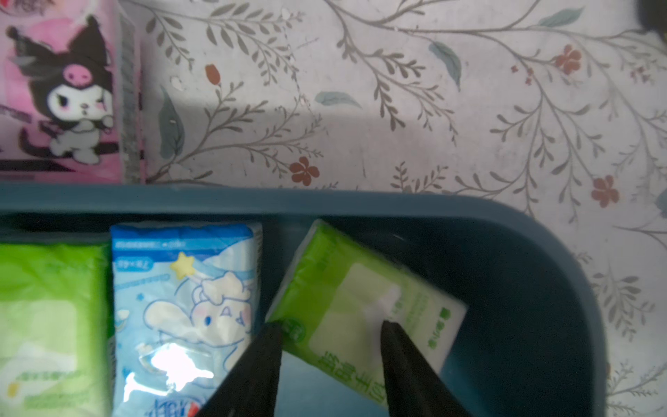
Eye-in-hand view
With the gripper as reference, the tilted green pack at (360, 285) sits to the right.
